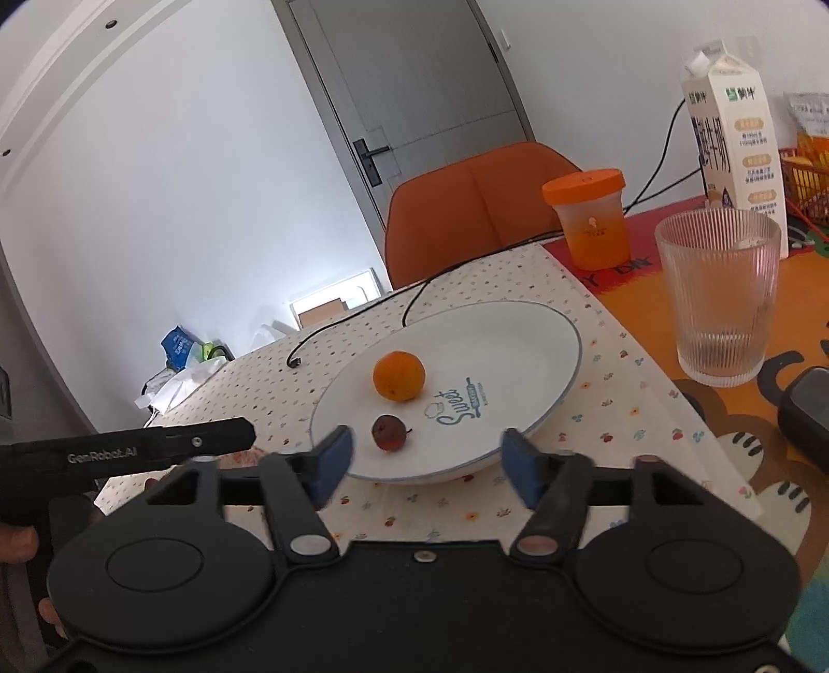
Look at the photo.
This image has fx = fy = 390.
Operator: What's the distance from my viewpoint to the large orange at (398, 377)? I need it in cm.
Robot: 31.1 centimetres
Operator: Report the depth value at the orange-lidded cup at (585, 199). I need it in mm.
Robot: 378 millimetres
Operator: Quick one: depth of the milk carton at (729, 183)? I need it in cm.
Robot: 26.4 centimetres
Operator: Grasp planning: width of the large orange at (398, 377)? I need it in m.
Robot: 0.043 metres
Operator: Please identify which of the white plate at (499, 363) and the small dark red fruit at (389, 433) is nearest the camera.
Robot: The small dark red fruit
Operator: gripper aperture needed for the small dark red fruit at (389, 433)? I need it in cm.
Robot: 2.5 centimetres
